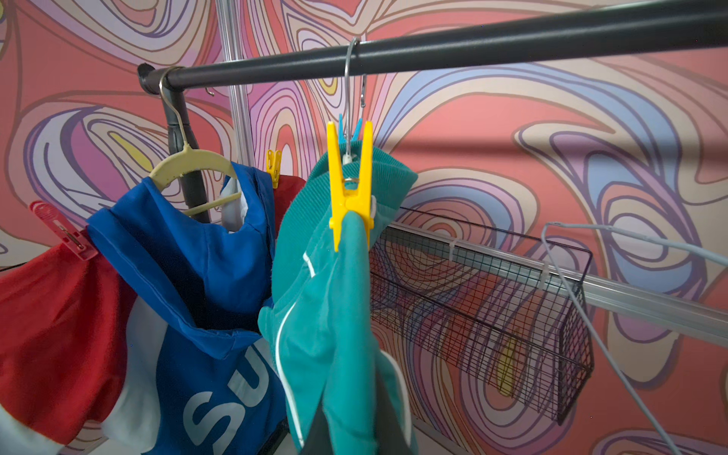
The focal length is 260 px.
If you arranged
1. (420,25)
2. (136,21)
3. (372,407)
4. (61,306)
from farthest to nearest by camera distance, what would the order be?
(136,21) → (420,25) → (61,306) → (372,407)

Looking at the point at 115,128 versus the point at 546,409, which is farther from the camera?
the point at 115,128

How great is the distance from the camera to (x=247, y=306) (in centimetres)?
30.4

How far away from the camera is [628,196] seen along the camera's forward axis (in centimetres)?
32.8

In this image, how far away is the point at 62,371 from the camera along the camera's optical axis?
0.231m

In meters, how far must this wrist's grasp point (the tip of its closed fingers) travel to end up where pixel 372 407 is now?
0.028

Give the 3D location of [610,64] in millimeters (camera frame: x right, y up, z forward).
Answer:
(314, 184, 309)

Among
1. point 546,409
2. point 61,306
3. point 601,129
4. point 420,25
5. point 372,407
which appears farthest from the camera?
point 546,409

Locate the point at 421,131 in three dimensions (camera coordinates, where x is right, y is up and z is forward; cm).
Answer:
(12.8, 16.5, 47.1)

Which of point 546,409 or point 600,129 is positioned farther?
point 546,409

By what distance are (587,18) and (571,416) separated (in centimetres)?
58.0

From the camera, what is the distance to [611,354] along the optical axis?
15.14 inches

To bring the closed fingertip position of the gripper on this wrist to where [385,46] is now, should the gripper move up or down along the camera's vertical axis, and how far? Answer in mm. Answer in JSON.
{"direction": "up", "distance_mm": 160}

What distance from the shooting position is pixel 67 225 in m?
0.231

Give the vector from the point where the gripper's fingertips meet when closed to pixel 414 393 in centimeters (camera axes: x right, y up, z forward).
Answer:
(16.0, -34.7, 55.7)

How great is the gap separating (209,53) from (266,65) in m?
0.581

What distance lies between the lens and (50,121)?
45.9 centimetres

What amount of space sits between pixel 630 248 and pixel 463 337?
30.4 centimetres

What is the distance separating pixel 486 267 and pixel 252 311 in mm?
360

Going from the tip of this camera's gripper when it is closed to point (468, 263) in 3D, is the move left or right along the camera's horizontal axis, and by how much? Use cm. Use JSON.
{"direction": "right", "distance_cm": 19.9}

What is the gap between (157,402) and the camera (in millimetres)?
303

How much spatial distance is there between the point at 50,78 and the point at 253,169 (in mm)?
438

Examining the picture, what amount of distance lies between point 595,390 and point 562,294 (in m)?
0.185

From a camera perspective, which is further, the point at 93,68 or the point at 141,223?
the point at 93,68

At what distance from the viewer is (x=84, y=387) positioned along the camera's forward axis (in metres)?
0.237

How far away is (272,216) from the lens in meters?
0.335

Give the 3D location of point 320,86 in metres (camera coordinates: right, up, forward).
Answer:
(-0.069, 0.294, 0.569)
